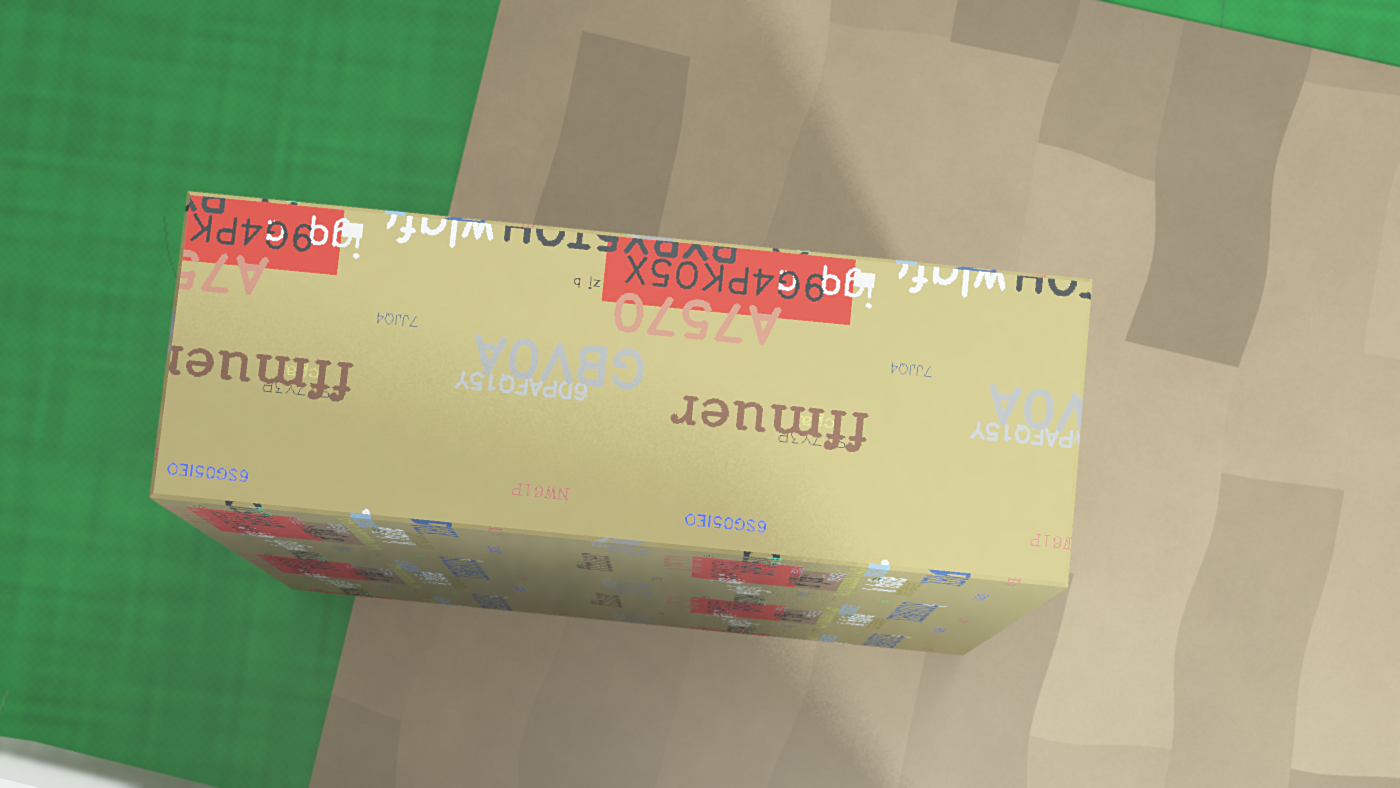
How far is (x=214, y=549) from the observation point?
775mm

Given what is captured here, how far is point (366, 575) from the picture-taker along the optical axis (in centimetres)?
70.1

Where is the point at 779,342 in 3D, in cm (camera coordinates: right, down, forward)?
(1.5, -1.0, 56.8)

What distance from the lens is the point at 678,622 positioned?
2.471 ft

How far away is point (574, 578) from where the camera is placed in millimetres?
652

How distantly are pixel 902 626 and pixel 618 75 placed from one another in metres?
0.181

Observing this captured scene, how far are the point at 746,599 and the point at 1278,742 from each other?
0.585ft

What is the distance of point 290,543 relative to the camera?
634 millimetres

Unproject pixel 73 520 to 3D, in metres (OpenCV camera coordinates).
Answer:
(-0.160, 0.032, 0.776)

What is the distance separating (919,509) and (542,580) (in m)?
0.128

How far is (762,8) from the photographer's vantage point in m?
0.795

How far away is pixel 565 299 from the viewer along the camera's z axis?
22.41 inches

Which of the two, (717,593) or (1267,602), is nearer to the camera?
(717,593)

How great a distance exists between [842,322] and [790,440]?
2.4 cm

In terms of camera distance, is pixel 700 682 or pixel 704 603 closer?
pixel 704 603

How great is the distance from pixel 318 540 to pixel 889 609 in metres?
0.124

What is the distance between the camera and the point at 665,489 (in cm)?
56.4

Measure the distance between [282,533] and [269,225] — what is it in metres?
0.073

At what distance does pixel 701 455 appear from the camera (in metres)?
0.565

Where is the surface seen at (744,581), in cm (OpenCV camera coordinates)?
(0.9, 3.8, 61.8)
